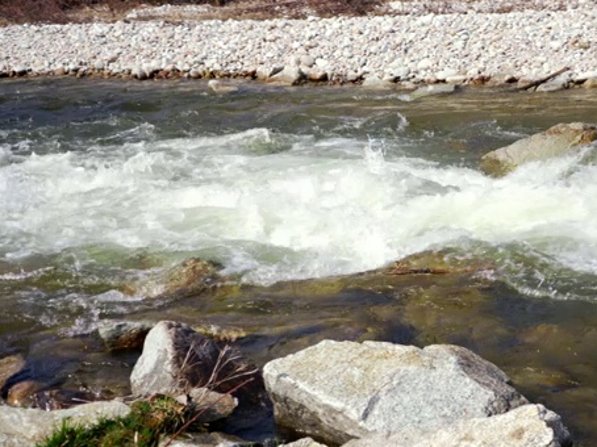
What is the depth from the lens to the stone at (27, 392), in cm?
543.8
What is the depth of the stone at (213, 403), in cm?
467.6
